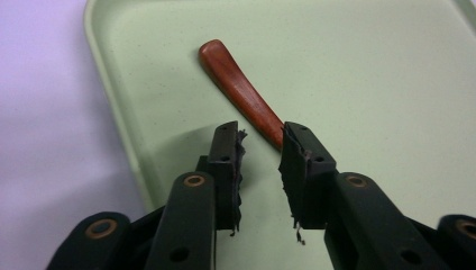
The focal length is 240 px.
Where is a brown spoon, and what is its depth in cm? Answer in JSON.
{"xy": [219, 64], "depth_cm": 12.7}
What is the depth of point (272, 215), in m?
0.118
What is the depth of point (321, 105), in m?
0.153
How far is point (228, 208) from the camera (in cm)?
7.5
